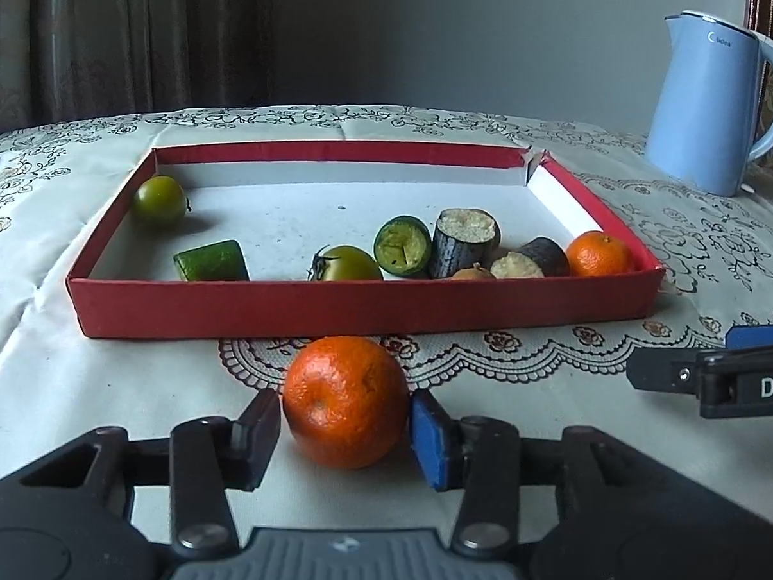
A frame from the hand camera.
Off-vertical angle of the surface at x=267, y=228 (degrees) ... 89°
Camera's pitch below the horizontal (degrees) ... 34°
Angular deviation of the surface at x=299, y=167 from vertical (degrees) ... 21°
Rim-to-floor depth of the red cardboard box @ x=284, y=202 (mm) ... 30mm
